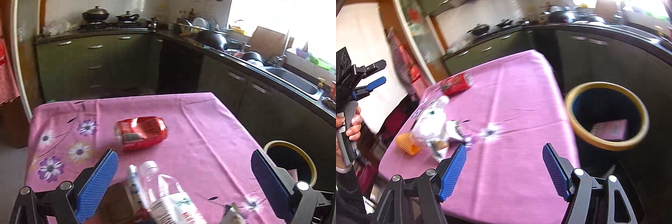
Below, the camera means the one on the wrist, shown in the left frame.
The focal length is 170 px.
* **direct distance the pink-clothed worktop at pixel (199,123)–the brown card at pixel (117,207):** 328 mm
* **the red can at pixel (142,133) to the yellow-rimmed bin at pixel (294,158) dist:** 557 mm
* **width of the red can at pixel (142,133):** 72 mm
